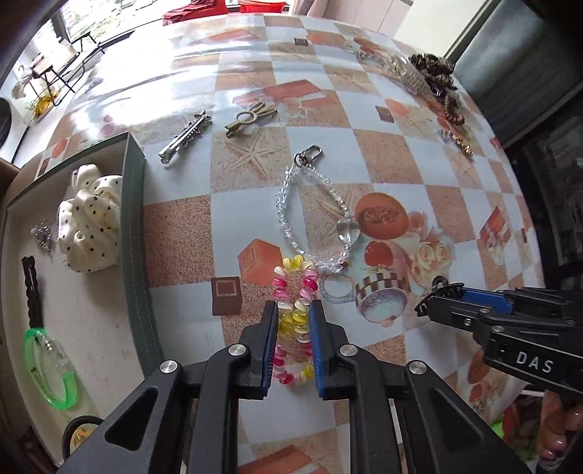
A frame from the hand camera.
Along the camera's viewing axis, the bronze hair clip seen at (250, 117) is 17.6 centimetres out.
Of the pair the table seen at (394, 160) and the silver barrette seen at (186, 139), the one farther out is the table.
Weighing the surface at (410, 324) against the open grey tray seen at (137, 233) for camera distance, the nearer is the open grey tray seen at (137, 233).
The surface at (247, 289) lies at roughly 14.5 centimetres from the camera.
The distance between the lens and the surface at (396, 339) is 15.3 centimetres.
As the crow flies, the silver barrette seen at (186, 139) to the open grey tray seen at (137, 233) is 9.0 centimetres.
